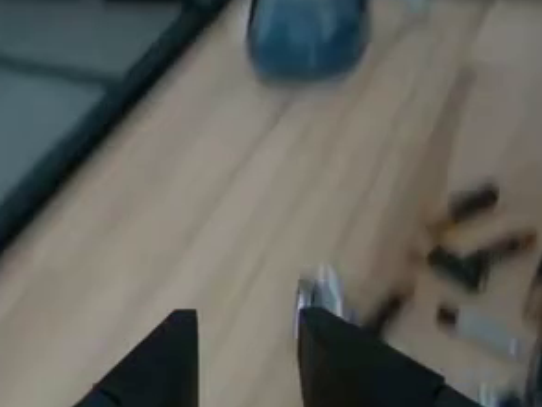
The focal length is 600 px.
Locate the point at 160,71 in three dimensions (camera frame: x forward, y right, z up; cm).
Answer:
(56.1, -10.6, 12.4)

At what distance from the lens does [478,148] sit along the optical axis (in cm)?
43.8

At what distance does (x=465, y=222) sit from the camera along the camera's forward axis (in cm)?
39.2

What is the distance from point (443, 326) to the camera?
13.48 inches

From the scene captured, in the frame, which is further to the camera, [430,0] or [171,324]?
[430,0]

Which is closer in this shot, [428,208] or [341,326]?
[341,326]

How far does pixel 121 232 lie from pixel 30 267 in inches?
2.78

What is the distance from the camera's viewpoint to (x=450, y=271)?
359 mm

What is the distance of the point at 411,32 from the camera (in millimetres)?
553

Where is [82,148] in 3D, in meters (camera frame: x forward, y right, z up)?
(0.484, -0.157, 0.045)

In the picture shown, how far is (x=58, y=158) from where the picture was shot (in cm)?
47.1

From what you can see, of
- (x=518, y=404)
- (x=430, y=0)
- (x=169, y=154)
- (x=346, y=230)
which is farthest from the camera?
(x=430, y=0)

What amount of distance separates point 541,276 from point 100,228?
0.936 feet

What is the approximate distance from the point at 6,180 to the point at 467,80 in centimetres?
167.9

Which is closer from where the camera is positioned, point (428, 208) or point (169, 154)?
point (428, 208)

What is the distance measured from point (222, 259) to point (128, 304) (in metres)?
0.07

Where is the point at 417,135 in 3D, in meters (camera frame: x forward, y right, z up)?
(0.456, 0.103, 0.048)

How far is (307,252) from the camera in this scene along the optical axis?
39.2cm

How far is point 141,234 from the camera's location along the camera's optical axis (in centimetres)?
42.2

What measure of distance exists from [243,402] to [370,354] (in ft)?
0.83

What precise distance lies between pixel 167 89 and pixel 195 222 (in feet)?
0.57

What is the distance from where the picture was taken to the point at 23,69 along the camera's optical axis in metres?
2.34

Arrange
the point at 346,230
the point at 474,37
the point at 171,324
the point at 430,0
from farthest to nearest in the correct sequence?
the point at 430,0 → the point at 474,37 → the point at 346,230 → the point at 171,324
